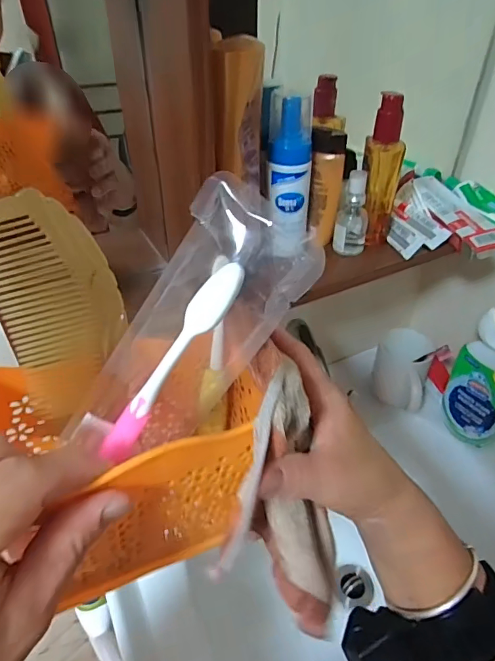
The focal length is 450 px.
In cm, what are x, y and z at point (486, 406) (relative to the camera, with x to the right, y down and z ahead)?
(31.1, 9.9, 58.8)

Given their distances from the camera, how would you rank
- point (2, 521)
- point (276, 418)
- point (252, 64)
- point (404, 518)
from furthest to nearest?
1. point (252, 64)
2. point (404, 518)
3. point (276, 418)
4. point (2, 521)

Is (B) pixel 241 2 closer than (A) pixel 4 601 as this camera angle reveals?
No

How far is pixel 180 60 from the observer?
0.303 m

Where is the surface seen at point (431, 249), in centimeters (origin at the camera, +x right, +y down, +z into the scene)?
(20.7, -9.1, 50.8)

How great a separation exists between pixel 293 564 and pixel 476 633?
0.396 ft

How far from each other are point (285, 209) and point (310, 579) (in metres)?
0.341

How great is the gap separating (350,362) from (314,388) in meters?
0.506

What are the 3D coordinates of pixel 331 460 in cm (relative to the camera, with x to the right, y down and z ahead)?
(4.5, 7.1, 24.5)

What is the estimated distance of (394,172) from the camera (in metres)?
0.473

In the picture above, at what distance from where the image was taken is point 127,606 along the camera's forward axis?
0.473 metres

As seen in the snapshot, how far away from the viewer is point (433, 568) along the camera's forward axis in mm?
268

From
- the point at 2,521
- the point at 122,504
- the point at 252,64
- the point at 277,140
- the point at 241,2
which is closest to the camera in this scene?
the point at 2,521

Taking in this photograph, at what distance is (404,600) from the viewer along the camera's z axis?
0.274m

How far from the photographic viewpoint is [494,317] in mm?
539

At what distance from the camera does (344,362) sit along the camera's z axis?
767mm

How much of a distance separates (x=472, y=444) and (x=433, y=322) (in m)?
0.192

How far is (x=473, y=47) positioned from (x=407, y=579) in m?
0.574

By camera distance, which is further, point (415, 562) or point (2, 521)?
point (415, 562)

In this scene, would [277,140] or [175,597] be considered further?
[175,597]

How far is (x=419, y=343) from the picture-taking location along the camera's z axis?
648 mm

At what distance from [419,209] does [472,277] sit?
160mm

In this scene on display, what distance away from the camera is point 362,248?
51.0cm
